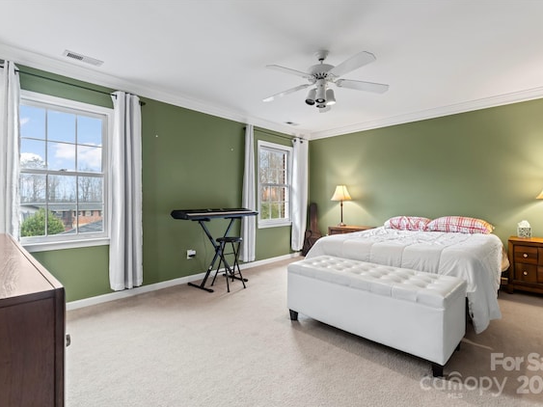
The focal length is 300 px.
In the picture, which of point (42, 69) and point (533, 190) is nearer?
point (42, 69)

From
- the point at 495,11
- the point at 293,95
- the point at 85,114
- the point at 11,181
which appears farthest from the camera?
the point at 293,95

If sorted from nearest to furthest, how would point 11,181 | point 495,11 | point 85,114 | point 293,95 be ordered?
point 495,11, point 11,181, point 85,114, point 293,95

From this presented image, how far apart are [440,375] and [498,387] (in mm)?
340

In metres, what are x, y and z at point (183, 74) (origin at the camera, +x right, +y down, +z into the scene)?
(-0.99, -1.46, 3.38)

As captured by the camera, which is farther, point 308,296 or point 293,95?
point 293,95

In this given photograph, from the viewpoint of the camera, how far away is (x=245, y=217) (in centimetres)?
477

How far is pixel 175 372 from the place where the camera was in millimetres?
2074

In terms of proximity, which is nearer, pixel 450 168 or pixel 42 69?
pixel 42 69

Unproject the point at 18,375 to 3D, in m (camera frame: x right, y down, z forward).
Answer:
(-0.51, 0.35, 0.62)

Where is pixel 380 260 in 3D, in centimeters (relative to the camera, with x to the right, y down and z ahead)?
(107, 56, 285)

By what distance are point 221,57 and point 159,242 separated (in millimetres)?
2400

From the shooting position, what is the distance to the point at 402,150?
15.9ft

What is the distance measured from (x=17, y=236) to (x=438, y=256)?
12.6 feet

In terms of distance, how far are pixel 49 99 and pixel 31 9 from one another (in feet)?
3.42

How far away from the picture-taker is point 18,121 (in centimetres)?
283

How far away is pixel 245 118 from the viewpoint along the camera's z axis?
16.2 feet

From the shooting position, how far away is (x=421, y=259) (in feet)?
8.62

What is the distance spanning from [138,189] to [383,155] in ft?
12.9

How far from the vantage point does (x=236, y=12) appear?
2.23 m

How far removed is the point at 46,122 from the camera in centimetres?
316

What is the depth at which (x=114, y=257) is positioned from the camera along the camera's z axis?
3428 mm

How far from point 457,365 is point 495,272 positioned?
131cm
